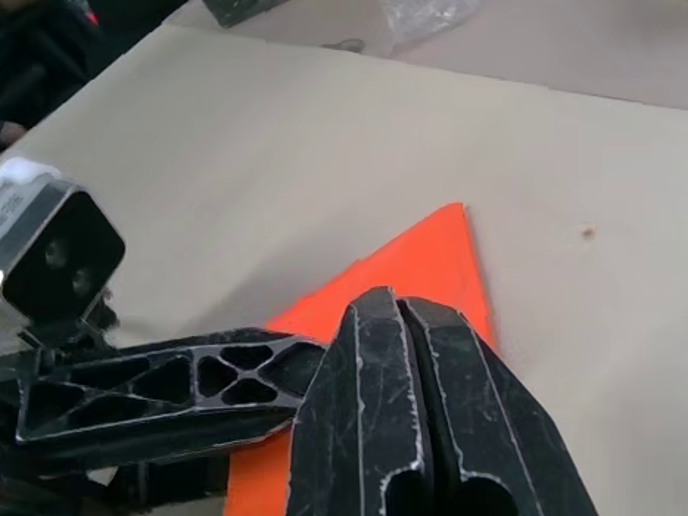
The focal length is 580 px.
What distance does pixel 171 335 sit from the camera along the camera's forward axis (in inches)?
9.22

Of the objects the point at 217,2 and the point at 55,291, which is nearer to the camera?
the point at 55,291

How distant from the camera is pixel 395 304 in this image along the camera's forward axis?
0.287 ft

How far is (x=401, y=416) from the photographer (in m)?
0.064

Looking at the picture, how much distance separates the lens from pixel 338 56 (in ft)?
1.115

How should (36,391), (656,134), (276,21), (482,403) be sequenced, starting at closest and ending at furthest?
(482,403) < (36,391) < (656,134) < (276,21)

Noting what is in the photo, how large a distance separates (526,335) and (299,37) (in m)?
0.299

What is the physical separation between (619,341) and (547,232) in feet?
0.148

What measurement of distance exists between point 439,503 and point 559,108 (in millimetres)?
191

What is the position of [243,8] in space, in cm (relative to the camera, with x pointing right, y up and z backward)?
(-8.1, 20.2, -46.0)

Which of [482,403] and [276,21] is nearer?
[482,403]

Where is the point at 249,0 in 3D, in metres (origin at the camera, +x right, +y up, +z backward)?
(-0.075, 0.206, -0.455)

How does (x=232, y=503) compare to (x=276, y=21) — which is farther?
(x=276, y=21)

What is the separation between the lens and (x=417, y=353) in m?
0.077

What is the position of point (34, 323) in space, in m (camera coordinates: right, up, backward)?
(-0.077, -0.016, -0.146)

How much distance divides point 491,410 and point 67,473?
0.112m

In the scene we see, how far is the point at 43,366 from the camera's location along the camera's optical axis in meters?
0.142

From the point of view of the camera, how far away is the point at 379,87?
29.4cm

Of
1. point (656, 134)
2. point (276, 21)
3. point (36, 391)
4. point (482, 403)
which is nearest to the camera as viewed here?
point (482, 403)

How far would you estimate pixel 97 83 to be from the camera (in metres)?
0.550

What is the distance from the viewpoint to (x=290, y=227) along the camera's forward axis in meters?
0.244

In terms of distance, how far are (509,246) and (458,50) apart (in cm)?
14.0

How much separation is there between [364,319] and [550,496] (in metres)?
0.033
